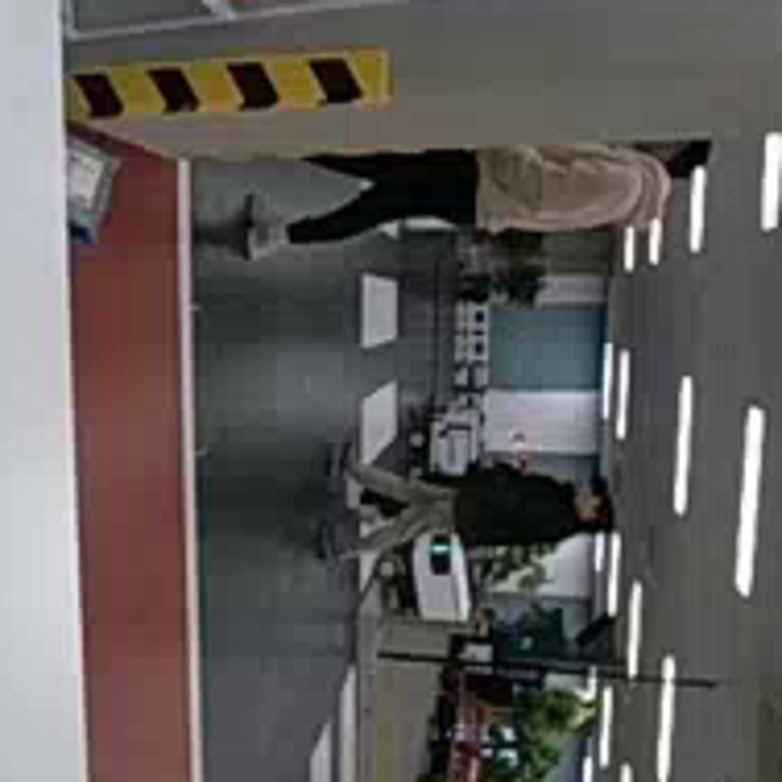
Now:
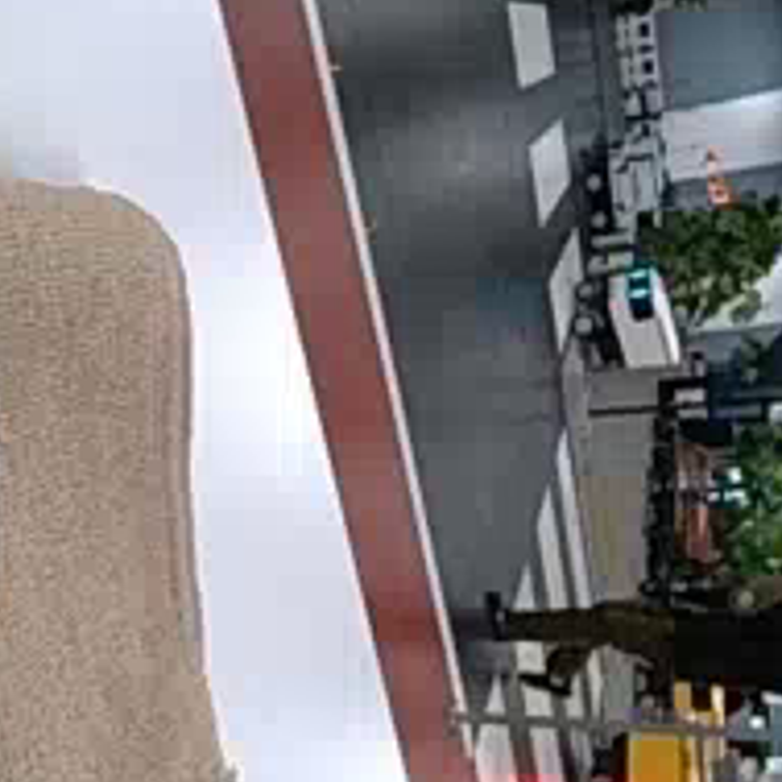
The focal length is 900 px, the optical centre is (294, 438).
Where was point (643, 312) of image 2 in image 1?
[442, 568]
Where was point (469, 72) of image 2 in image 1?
[317, 328]
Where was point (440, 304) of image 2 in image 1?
[254, 529]
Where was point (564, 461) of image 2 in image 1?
[349, 695]
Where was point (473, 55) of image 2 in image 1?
[323, 315]
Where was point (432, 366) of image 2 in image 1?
[235, 586]
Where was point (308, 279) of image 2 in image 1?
[132, 489]
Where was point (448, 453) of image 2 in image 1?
[236, 673]
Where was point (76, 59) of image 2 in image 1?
out of view
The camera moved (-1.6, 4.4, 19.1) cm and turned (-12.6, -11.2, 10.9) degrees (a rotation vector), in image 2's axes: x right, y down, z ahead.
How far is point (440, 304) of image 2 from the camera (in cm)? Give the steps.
Match in image 1: (254, 529)
Lens distortion: small
With the camera's turn undone = (254, 529) rotated by (12.6, 11.2, -10.9) degrees = (430, 320)
Disparity in y = 320 - 304 = 16 px
Pixels from centre = 320 - 438 = -118 px
Depth = (focal length * move down - pixels from centre * move ahead) / disparity = (900 * 4.4 - (-118) * 19.1) / 16 = (3960 - (-2253.8)) / 16 = 6213.8 / 16 = 388.4 cm
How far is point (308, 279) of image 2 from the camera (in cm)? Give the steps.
Match in image 1: (132, 489)
Lens distortion: small
With the camera's turn undone = (132, 489) rotated by (12.6, 11.2, -10.9) degrees = (302, 304)
Disparity in y = 304 - 279 = 25 px
Pixels from centre = 304 - 438 = -134 px
Depth = (focal length * move down - pixels from centre * move ahead) / disparity = (900 * 4.4 - (-134) * 19.1) / 25 = (3960 - (-2559.4)) / 25 = 6519.4 / 25 = 260.8 cm
